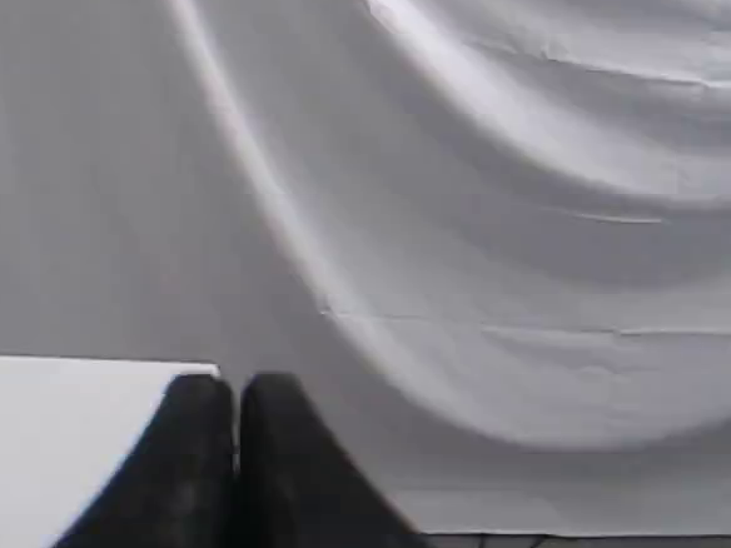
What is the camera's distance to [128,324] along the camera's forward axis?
5.693ft

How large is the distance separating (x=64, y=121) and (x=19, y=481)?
91.1 cm

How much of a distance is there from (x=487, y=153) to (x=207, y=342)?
1.750 ft

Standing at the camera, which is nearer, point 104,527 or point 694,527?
point 104,527

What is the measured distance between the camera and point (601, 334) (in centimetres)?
204.0

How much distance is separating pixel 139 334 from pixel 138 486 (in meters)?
1.690

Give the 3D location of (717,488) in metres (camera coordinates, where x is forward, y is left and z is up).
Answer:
(2.250, -0.641, -0.390)

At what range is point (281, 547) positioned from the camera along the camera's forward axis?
83 millimetres

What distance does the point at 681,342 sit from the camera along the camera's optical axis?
82.67 inches

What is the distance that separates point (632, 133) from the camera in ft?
6.243

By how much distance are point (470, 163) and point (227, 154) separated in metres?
0.395

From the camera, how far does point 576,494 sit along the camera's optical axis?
2.156 m

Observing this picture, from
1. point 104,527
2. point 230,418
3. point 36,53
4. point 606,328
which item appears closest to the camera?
point 104,527

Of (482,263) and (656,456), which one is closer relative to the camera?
(482,263)

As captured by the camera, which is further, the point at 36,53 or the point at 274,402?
the point at 36,53

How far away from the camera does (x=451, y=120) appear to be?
1.783 meters

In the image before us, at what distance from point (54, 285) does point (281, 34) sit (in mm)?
506

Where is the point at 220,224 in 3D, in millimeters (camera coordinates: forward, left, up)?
(1720, 219, 74)

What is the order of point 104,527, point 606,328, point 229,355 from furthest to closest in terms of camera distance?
point 606,328
point 229,355
point 104,527

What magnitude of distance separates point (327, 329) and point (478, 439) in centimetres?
36.7

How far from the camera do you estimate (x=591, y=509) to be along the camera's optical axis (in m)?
2.180

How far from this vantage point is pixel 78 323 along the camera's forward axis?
170.8 cm

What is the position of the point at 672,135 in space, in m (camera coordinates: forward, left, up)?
(1.928, -0.497, 0.229)
